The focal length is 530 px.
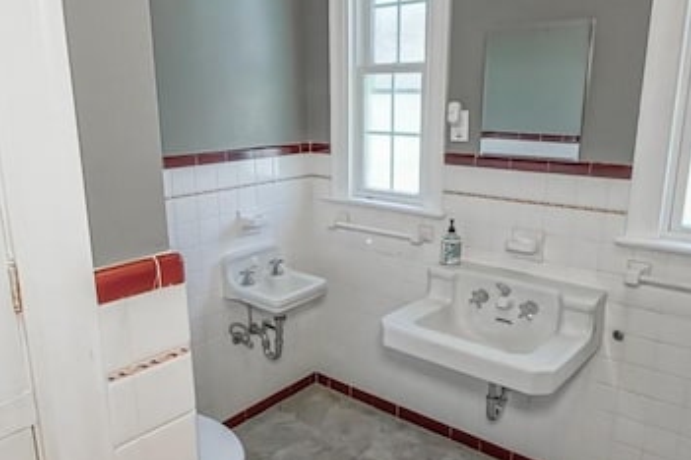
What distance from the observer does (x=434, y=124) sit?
2233 millimetres

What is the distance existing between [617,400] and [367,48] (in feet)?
6.04

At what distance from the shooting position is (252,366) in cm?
266

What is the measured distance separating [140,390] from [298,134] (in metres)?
1.80

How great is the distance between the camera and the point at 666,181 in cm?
173

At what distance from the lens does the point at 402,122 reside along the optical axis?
244 centimetres

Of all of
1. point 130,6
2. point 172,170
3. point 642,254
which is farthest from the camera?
point 172,170

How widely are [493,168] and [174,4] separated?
1406mm

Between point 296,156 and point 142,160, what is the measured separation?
1.69m

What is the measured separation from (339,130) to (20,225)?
1840 mm

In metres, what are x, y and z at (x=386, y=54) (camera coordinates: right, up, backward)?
(0.20, 0.82, -2.42)

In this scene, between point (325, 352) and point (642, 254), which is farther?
point (325, 352)

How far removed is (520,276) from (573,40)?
35.2 inches

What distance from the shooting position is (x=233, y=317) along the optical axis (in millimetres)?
2517

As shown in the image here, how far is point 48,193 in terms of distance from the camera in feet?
2.82

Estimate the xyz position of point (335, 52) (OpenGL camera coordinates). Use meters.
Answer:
(-0.04, 0.84, -2.47)

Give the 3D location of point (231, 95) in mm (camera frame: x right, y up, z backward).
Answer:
(-493, 591, -2320)

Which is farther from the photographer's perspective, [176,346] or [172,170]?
[172,170]

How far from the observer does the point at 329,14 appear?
245 centimetres

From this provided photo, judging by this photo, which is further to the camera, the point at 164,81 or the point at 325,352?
the point at 325,352

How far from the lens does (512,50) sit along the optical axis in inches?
77.2

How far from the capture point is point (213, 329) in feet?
8.05

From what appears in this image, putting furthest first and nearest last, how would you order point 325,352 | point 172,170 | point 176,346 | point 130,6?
point 325,352, point 172,170, point 176,346, point 130,6
